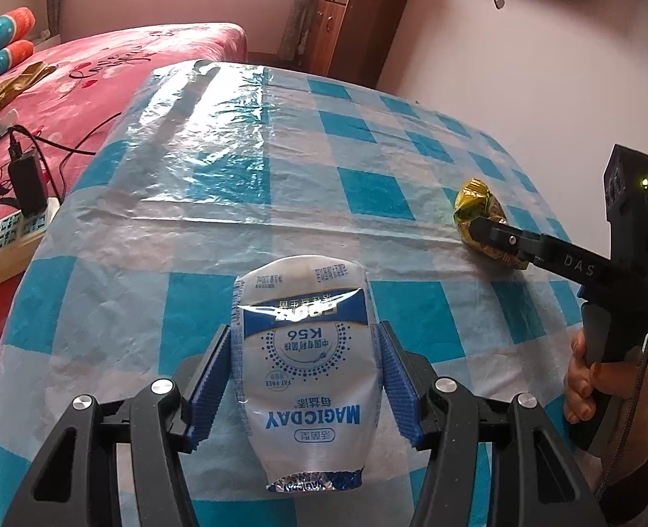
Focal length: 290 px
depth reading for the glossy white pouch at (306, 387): 9 cm
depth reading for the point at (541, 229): 31 cm
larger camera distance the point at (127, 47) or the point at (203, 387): the point at (127, 47)
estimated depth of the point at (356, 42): 123 cm
